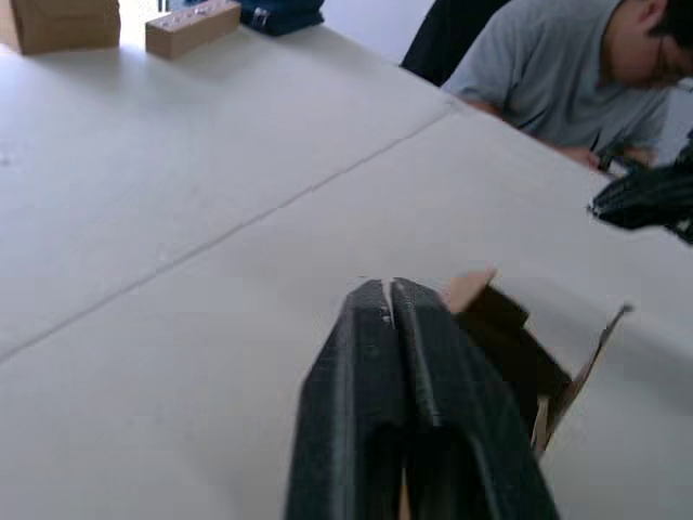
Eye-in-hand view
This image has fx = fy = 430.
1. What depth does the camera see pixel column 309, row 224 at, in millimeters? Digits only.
352
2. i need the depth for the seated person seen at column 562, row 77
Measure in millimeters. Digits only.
911
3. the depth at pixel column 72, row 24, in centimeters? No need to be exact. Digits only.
42
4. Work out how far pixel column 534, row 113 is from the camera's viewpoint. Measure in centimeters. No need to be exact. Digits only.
96
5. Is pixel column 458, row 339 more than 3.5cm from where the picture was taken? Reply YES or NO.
YES
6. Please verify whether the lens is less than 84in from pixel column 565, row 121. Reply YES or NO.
YES
